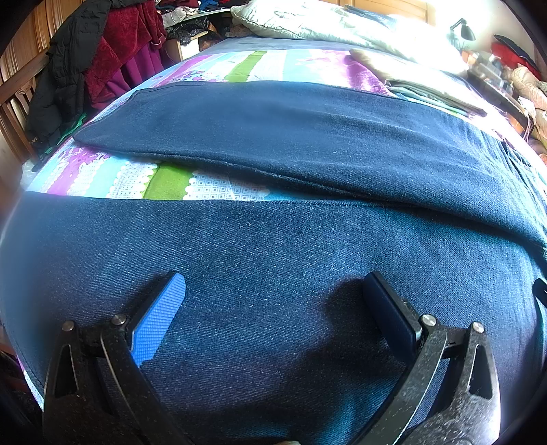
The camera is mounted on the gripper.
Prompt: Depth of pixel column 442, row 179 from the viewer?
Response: I'd say 5.4 inches.

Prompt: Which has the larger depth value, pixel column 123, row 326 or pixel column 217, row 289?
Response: Pixel column 217, row 289 is further away.

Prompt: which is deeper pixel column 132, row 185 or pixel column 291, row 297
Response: The more distant is pixel column 132, row 185.

